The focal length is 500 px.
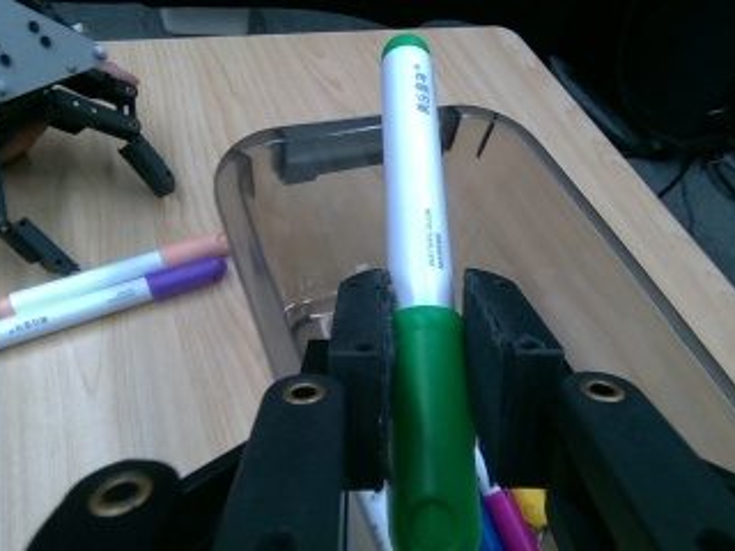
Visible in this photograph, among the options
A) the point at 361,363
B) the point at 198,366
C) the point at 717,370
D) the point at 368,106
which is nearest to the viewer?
the point at 361,363

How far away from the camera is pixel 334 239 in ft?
0.98

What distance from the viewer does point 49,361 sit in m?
0.28

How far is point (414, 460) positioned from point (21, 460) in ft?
0.81

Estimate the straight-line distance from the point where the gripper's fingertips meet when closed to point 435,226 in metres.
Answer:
0.03

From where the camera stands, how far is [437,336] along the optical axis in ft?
0.33

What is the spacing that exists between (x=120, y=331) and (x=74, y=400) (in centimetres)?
4.4

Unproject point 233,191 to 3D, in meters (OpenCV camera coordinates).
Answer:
(-0.054, -0.034, 0.202)

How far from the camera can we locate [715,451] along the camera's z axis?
20.1cm

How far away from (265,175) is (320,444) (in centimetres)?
18.6

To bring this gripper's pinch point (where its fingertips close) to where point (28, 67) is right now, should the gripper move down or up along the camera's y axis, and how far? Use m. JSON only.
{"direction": "up", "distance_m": 0.103}

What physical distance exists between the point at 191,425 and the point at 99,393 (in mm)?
53

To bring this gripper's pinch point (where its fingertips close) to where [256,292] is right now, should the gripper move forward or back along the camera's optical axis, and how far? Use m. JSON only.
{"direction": "forward", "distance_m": 0.064}

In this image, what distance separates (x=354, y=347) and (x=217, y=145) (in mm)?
350

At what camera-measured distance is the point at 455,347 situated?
100 mm

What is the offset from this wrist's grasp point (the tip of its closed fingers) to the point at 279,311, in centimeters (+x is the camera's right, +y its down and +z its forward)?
(-4.3, 0.6, 6.1)

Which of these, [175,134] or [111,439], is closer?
[111,439]

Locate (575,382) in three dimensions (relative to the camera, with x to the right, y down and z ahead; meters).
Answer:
(0.030, 0.016, 0.071)

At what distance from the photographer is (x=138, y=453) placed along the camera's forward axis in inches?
10.24

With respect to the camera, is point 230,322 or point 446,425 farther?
point 230,322

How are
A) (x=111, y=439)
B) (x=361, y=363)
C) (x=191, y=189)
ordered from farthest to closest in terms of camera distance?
(x=191, y=189), (x=111, y=439), (x=361, y=363)

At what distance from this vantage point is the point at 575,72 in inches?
63.76

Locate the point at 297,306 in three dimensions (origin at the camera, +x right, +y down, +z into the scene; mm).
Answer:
(-45, 20, 323)

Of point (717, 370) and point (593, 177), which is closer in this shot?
point (717, 370)

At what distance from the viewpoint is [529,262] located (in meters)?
0.28

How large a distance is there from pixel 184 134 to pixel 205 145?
0.02 meters

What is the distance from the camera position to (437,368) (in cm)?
9.4
